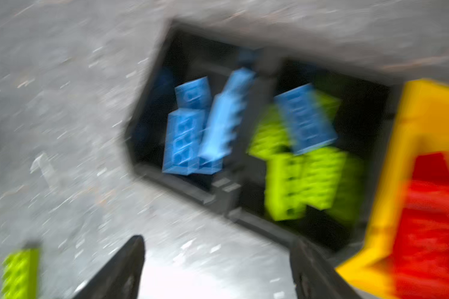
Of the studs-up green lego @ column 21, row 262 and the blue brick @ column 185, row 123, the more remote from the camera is the studs-up green lego.
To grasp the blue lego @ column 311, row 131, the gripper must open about 3.9 cm.
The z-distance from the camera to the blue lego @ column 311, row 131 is 20.9 cm.
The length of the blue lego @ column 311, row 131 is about 6.6 cm.
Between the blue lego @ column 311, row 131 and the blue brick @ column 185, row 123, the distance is 13.7 cm.
